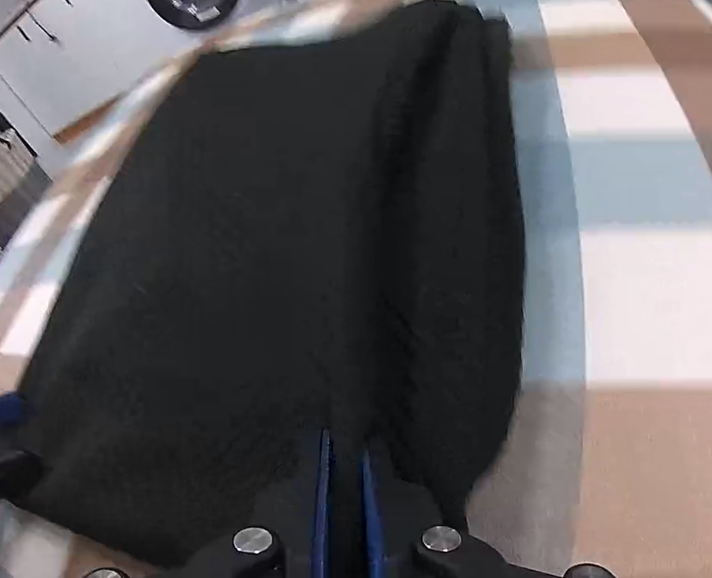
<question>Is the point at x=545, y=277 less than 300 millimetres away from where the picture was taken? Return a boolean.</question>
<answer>true</answer>
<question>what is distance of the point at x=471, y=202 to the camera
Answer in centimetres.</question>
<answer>It's about 17.8 centimetres away.</answer>
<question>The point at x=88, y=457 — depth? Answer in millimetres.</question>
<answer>It's 179 millimetres away.</answer>
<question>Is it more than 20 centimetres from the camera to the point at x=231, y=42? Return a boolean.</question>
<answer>true</answer>
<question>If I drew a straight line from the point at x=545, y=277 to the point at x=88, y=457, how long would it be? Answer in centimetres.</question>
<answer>Around 20.3 centimetres.</answer>
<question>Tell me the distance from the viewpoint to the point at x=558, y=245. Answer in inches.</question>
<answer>Estimated at 6.9 inches.</answer>
